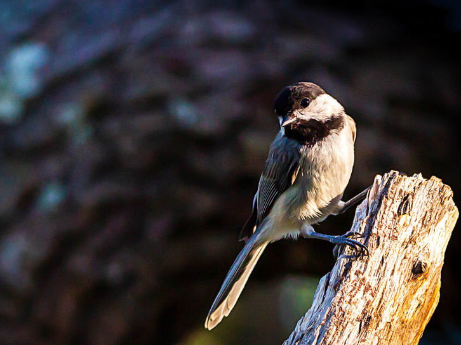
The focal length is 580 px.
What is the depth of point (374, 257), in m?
0.229
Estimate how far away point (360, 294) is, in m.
0.224
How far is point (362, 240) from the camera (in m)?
0.235
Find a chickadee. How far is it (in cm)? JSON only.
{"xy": [295, 182], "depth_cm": 24.7}
